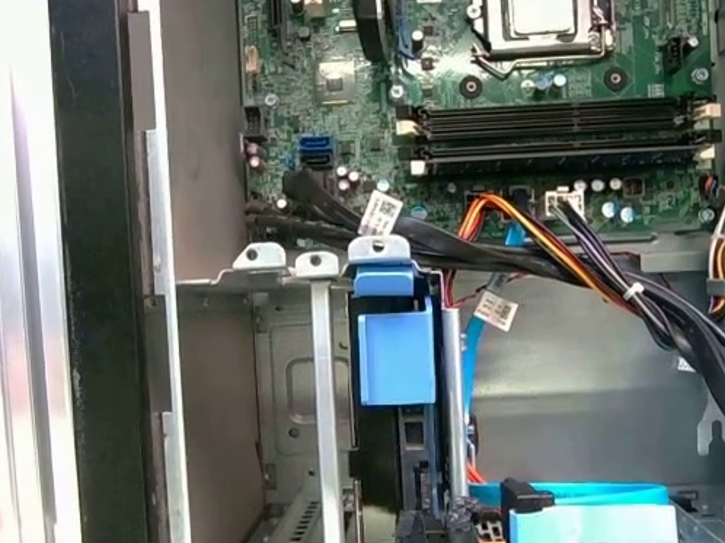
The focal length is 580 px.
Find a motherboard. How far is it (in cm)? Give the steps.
Location: (434, 80)
Edges: (242, 95), (711, 95)
Size in the image = 711 - 242 = 469 px
Physical size ≈ 24.4 cm
Depth = focal length · physical size / size in the image = 580 · 24.4 / 469 = 30.2 cm
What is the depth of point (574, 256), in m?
0.25
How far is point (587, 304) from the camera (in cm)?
31.9
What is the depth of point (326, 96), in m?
0.30
